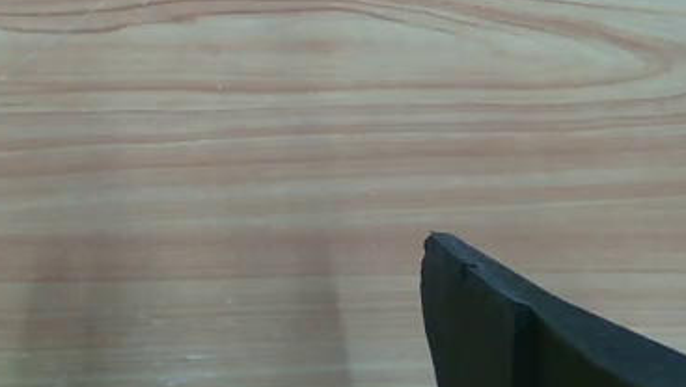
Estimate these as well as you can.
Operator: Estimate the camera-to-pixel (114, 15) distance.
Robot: Roughly 213mm.
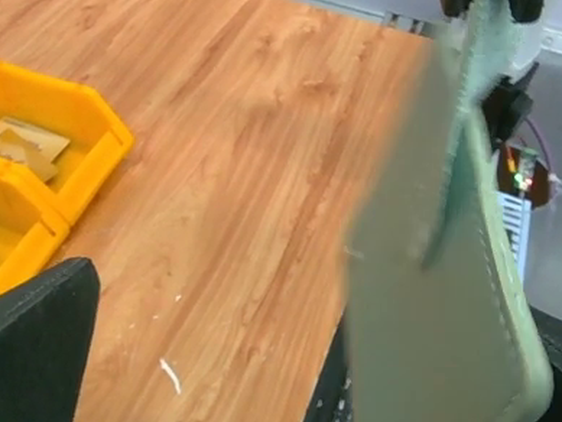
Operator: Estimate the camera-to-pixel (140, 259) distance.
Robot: Roughly 568mm.
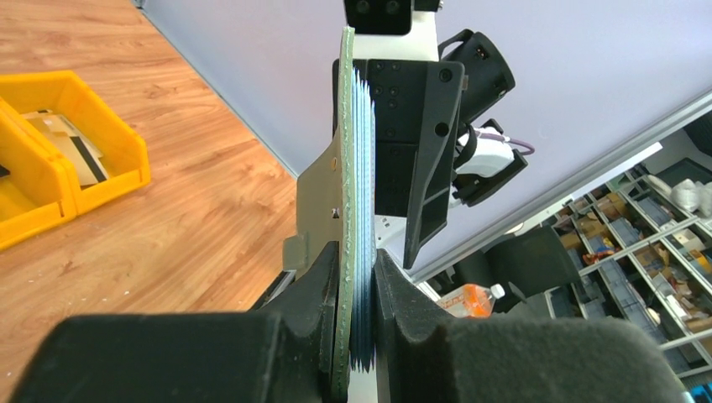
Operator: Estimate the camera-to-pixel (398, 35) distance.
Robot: Roughly 230mm.
